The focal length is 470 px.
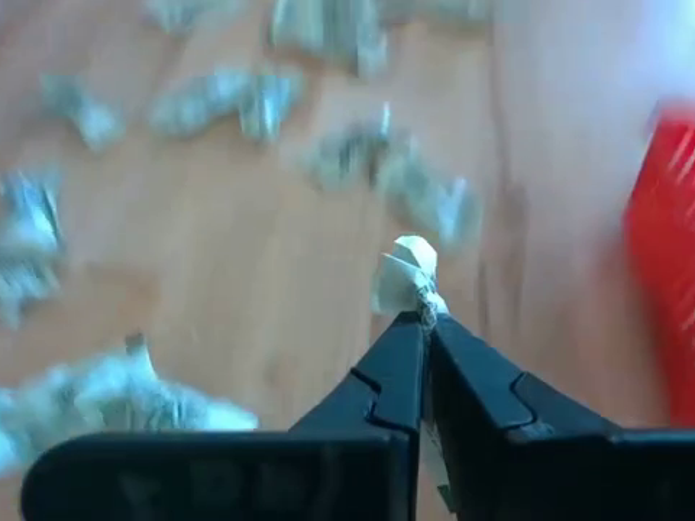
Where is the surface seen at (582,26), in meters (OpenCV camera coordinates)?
(0.159, -0.158, 0.303)

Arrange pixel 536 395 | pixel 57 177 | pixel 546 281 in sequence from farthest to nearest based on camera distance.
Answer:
pixel 57 177
pixel 546 281
pixel 536 395

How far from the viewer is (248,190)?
226 millimetres

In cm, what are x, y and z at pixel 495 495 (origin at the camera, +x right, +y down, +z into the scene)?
(2.1, 3.3, 6.5)

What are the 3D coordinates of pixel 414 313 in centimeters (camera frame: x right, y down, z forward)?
(1.5, 1.2, 10.7)

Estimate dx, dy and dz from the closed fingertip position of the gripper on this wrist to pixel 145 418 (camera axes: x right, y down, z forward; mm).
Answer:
(-85, 33, 50)

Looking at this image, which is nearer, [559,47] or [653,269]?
[653,269]

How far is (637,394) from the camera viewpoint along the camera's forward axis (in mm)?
169

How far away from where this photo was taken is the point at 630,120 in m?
0.25

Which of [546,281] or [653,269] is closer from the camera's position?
[653,269]

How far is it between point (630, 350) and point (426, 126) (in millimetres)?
147

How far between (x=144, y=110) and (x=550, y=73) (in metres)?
0.23

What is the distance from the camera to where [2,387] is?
0.581 ft

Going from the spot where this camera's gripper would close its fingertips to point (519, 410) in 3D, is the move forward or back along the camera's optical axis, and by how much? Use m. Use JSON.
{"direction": "back", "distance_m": 0.044}

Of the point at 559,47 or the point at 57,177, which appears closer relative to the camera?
the point at 57,177

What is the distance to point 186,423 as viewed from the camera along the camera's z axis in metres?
0.16

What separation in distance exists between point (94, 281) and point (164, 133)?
87 mm

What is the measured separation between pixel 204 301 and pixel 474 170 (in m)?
0.14

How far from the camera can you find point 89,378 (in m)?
0.17

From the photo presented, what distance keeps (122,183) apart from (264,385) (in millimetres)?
123

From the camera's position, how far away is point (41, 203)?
21.2cm

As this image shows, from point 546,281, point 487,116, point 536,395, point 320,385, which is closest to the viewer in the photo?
point 536,395

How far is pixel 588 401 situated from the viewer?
169 mm

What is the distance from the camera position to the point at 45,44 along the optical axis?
0.29 metres

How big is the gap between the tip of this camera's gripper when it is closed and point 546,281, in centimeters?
11.1

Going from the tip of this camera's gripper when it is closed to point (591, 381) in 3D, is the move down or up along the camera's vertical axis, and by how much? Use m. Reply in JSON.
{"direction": "down", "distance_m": 0.028}

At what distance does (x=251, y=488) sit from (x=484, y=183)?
0.696 feet
